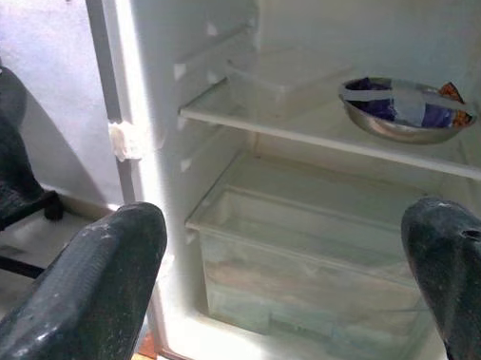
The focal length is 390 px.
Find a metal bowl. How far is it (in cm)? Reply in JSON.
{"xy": [388, 129], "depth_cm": 41.9}
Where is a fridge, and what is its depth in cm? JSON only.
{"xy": [284, 207], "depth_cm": 64.5}
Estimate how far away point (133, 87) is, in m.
0.391
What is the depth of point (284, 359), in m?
0.631
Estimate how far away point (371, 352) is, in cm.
61.8
